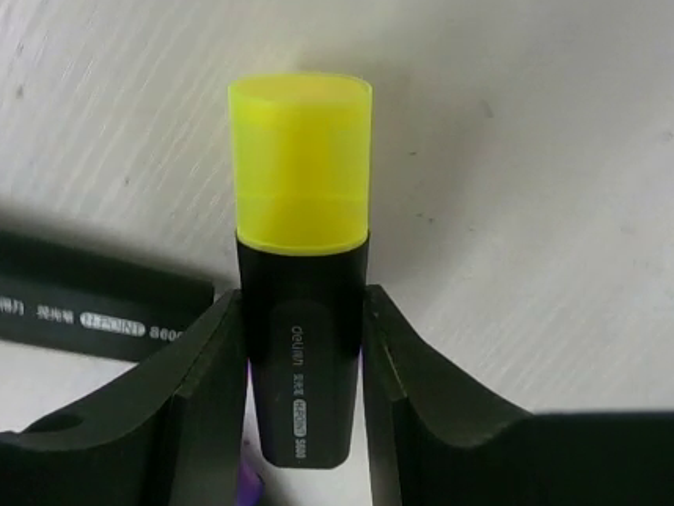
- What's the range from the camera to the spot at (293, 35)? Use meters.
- about 0.130 meters
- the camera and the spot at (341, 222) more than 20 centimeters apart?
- no
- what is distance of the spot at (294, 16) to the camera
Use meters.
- about 0.128 meters
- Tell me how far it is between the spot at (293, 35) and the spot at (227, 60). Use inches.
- about 0.6 inches
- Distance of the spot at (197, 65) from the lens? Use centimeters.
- about 13.0 centimeters
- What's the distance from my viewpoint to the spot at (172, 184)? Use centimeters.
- about 14.1 centimeters
